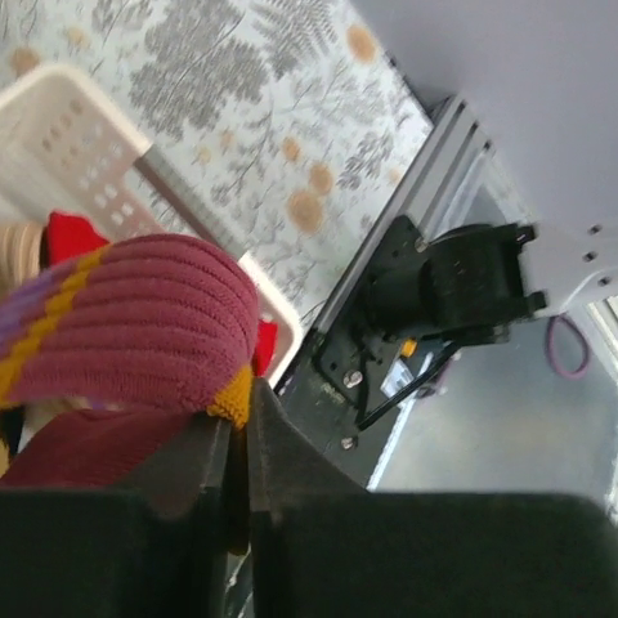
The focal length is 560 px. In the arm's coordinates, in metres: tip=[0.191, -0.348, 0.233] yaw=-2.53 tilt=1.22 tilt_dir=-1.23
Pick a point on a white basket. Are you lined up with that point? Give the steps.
White basket: pixel (44, 153)
Spot straight below the gripper: (26, 425)
Error right in the image ≈ -0.012 m (measured in the arm's xy plane; from this camera angle, the point appears right of the landing spot)
Error up in the image ≈ 0.162 m
Image right, in the arm's axes = (cos(yaw), sin(yaw)) = (cos(-2.53), sin(-2.53)) = (-0.819, -0.574)
Image up, in the arm's axes = (-sin(yaw), cos(yaw)) = (0.574, -0.819)
Move = error right × image right + error up × image up = -0.012 × (-0.819, -0.574) + 0.162 × (0.574, -0.819) = (0.103, -0.126) m
Goal = tip + move = (0.191, -0.348) + (0.103, -0.126) = (0.294, -0.474) m
Length of the move = √(0.103² + (-0.126)²) = 0.163 m
Lined up (within 0.02 m)? 0.163 ≥ 0.02, so no
